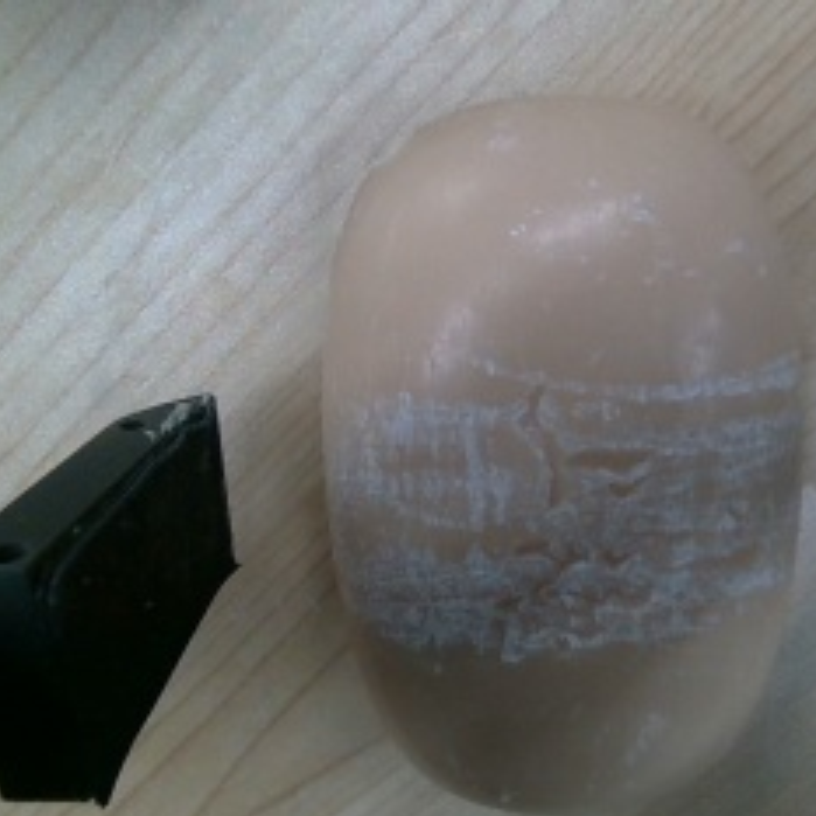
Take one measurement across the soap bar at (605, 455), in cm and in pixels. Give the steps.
Actual size ≈ 4.9 cm
Edge pixels: (327, 455), (796, 455)
Size in pixels = 796 - 327 = 469 px
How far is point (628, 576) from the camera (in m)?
0.08
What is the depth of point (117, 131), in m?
0.10
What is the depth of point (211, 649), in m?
0.12
